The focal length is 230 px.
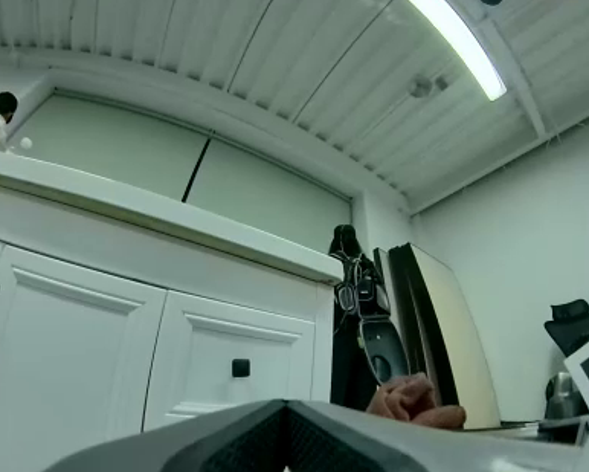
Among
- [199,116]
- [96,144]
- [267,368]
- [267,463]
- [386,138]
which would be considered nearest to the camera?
[267,463]

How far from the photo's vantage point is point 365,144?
2.497m

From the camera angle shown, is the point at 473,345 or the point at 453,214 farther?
the point at 453,214

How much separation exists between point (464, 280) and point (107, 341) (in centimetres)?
288.3

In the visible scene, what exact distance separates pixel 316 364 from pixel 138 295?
0.358 metres

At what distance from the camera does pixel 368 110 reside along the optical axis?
216.4 centimetres

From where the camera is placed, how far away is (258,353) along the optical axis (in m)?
0.372

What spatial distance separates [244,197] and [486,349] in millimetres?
2729

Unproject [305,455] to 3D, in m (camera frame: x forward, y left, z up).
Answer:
(0.070, -0.006, -0.092)

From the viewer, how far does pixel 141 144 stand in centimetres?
176.9

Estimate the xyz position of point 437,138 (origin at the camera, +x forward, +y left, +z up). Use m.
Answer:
(2.250, -1.500, 1.087)

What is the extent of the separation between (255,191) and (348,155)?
1214 millimetres

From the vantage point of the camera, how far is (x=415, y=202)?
9.652 ft

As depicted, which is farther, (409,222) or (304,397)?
(409,222)

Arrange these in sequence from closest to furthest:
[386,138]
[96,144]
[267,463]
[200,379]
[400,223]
[267,463]
[200,379]
[96,144]
[386,138]
[400,223]

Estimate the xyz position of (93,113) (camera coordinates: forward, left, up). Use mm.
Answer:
(1664, 1810, 1241)

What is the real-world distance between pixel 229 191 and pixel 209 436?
206.5cm

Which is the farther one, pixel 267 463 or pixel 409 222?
pixel 409 222

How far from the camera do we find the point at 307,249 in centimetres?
48.9

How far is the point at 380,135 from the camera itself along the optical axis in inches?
93.13

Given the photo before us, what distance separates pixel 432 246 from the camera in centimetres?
262.6

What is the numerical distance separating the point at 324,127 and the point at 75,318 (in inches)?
101.47

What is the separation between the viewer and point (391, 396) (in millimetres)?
135
